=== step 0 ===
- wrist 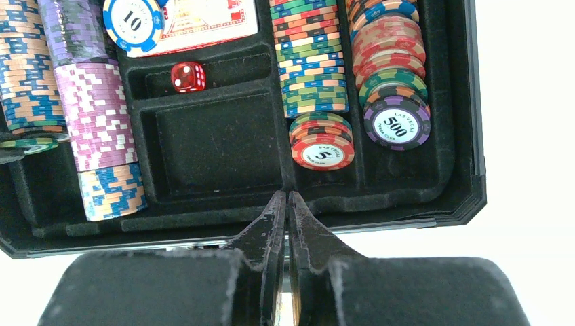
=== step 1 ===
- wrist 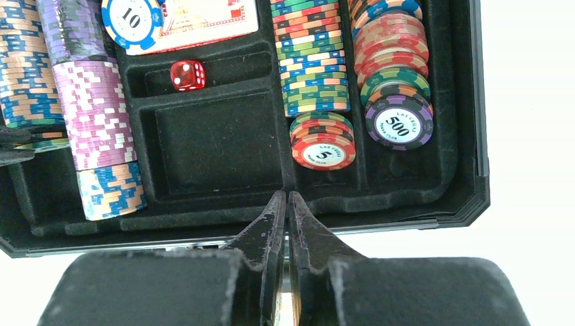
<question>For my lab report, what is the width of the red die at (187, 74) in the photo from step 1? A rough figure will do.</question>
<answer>Around 2 centimetres, I'd say.</answer>
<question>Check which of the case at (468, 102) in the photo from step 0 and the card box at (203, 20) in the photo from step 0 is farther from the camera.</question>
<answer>That's the card box.</answer>
